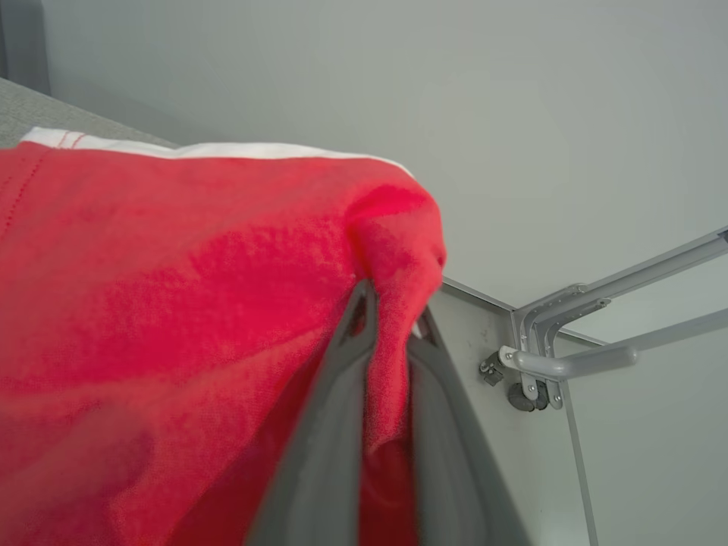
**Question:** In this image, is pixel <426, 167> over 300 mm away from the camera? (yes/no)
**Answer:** Yes

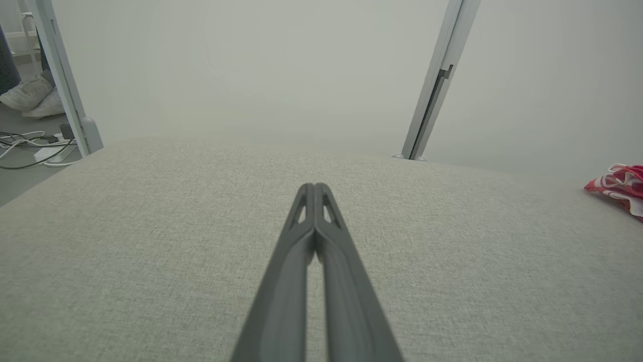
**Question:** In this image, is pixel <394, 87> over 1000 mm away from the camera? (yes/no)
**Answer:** No

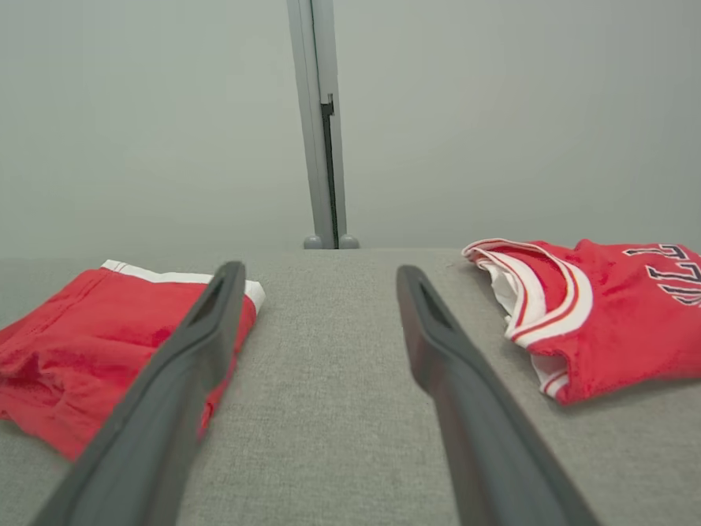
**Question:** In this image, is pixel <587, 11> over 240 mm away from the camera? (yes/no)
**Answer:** Yes

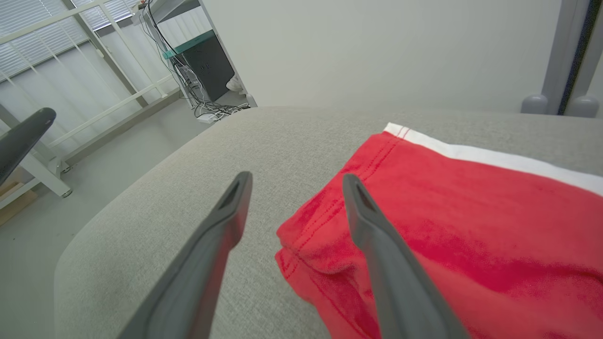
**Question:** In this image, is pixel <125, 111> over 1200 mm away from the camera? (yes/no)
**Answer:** Yes

